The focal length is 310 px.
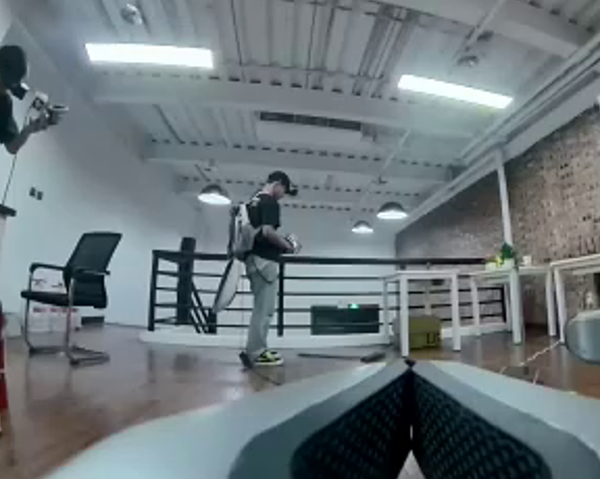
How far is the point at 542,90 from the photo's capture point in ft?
7.891

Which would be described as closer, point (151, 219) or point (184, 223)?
point (151, 219)

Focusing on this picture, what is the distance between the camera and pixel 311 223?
20.971 ft

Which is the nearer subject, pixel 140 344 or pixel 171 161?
pixel 140 344

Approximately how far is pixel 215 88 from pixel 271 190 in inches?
73.33

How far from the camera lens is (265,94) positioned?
362.2cm

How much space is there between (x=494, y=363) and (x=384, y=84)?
3.188m

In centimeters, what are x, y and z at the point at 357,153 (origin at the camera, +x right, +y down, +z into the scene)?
(96.1, -152.8, 537.0)

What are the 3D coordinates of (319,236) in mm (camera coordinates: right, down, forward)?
(384, -61, 6386)

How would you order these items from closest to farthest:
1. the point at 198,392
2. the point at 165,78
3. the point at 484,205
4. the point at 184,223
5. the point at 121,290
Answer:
1. the point at 198,392
2. the point at 165,78
3. the point at 484,205
4. the point at 121,290
5. the point at 184,223

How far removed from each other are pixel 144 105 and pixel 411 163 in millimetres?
4427

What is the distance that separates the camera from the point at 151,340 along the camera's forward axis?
11.171ft

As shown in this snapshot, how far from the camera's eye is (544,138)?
2.854 metres

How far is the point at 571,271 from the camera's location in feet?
6.633

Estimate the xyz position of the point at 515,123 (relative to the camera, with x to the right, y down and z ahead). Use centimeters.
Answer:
(256.8, -143.2, 305.1)

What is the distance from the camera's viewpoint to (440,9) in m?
1.855

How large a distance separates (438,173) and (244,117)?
11.656 ft

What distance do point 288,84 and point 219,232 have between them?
3927 millimetres

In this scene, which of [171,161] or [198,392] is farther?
[171,161]

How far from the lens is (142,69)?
351.9 centimetres

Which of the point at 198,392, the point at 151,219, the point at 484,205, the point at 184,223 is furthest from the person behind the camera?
the point at 184,223

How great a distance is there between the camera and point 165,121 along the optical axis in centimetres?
475.8

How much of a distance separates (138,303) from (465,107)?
594.1 centimetres
